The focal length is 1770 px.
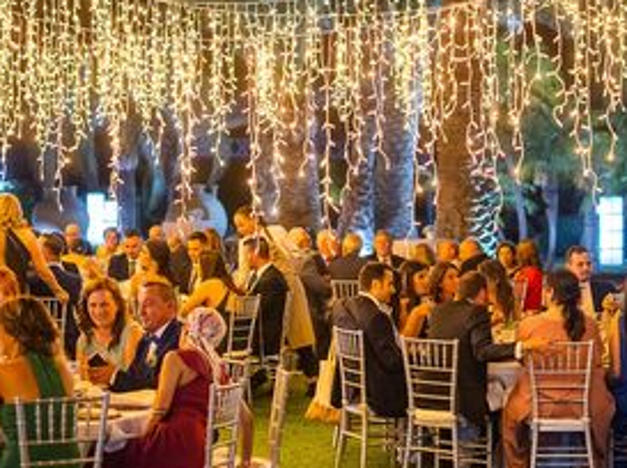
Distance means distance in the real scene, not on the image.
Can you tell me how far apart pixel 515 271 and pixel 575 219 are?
34.1 meters

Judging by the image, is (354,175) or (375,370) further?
(354,175)

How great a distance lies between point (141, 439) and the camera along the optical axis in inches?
329

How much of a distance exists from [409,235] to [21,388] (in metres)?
19.1

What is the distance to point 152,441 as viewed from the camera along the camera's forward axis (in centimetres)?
831

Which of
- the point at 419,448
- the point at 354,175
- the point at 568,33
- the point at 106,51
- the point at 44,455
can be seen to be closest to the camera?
the point at 44,455

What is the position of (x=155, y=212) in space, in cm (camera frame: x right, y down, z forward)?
(-428, -59, 4789)

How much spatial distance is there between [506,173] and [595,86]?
505cm

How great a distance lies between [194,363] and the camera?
840 cm

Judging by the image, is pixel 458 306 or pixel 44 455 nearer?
pixel 44 455

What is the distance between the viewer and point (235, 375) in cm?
1150

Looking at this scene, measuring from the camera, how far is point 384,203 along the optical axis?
26.2 meters

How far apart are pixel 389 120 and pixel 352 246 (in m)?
8.12

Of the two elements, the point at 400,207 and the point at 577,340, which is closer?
the point at 577,340

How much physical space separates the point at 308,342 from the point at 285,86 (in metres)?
10.2

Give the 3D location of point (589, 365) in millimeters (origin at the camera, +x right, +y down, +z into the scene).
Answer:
(1675, 799, 10932)

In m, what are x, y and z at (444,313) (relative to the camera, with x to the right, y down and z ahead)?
(0.84, 0.50, 11.44)

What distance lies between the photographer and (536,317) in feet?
37.2

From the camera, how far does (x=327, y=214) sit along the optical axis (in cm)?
3765

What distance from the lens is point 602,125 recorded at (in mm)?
39148

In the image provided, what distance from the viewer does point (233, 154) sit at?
47.3 m

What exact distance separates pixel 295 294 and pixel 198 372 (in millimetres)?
7840

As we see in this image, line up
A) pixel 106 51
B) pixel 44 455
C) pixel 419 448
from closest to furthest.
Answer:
pixel 44 455 < pixel 419 448 < pixel 106 51
